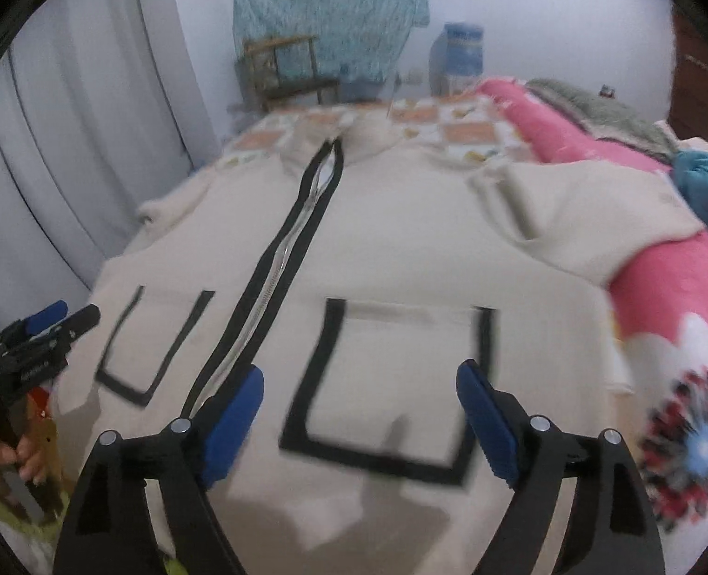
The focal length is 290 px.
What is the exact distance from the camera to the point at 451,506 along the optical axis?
120 mm

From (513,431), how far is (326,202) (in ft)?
0.926

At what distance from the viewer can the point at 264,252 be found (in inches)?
10.32

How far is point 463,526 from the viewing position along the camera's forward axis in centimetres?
11.1

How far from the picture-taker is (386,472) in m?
0.137

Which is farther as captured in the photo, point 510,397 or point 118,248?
point 118,248

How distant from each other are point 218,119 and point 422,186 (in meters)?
1.826

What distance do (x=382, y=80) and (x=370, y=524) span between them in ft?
7.003

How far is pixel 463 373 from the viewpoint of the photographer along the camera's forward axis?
0.339ft

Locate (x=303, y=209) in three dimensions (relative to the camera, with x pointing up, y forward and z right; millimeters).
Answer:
(85, 301, -54)

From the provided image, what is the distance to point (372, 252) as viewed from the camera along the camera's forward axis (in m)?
0.241

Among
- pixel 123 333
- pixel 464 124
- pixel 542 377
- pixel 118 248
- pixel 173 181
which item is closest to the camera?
pixel 542 377

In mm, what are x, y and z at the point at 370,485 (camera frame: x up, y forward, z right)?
(-110, 133, 9)

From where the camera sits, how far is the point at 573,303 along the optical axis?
17.4 centimetres

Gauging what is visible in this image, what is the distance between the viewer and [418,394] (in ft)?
0.541

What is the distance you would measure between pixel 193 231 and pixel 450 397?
322 millimetres

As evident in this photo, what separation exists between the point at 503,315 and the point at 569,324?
0.053 meters

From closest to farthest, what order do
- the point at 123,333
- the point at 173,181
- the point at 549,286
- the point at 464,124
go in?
1. the point at 549,286
2. the point at 123,333
3. the point at 464,124
4. the point at 173,181

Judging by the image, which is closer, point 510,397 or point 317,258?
point 510,397

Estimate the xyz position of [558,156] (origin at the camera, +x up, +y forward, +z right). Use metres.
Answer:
(0.194, 0.309, 0.297)

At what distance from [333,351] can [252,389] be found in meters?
0.099

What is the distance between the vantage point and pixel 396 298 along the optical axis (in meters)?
0.207

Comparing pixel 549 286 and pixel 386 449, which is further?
pixel 549 286
